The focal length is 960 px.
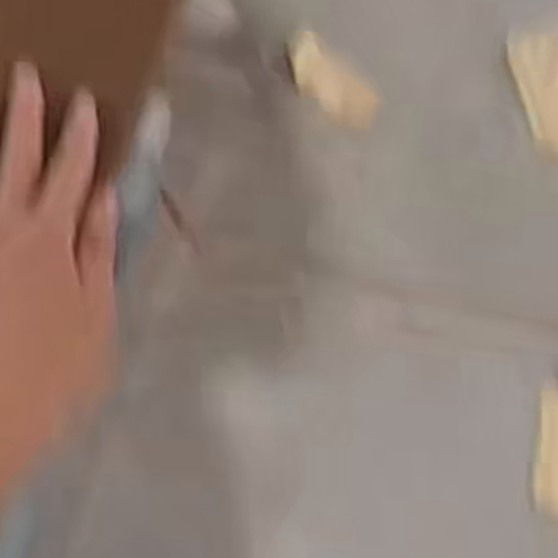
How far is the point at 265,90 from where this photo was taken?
1463mm

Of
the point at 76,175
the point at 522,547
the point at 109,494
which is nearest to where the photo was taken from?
the point at 76,175

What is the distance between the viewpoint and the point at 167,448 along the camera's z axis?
1377mm

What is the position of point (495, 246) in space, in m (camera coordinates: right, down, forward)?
(0.323, -0.046, 1.479)

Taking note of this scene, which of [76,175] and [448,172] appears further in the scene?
[448,172]

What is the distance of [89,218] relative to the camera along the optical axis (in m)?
0.50

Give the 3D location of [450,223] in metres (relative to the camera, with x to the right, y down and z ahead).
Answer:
(0.258, -0.083, 1.497)

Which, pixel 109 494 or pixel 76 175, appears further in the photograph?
pixel 109 494

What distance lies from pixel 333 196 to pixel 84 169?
1012 mm

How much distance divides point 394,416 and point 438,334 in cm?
15.0

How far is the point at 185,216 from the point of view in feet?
4.74

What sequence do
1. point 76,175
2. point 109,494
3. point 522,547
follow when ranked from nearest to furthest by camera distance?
point 76,175 < point 109,494 < point 522,547

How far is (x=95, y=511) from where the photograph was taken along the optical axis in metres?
1.33

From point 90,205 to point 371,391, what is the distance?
3.556 ft

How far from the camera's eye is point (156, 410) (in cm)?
137.8

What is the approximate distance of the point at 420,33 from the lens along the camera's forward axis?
1.49 metres

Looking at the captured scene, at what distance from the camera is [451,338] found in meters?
1.50

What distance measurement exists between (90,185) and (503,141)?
43.21 inches

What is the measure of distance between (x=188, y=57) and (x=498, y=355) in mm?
641

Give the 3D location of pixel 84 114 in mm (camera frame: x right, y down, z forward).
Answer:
(-106, -89, 521)

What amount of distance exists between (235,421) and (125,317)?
22.4cm

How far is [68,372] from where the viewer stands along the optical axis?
1.535 ft

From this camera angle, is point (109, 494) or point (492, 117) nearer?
point (109, 494)
